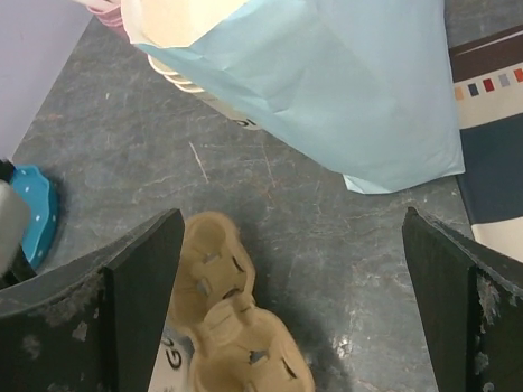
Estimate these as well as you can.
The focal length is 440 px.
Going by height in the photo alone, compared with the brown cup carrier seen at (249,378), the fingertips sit higher.
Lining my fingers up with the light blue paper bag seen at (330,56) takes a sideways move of 1.9 centimeters right.
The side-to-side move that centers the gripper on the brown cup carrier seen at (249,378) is 4.2 centimeters left.
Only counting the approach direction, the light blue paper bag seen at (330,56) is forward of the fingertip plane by 10.0 centimeters.
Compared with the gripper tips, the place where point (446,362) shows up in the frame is lower.
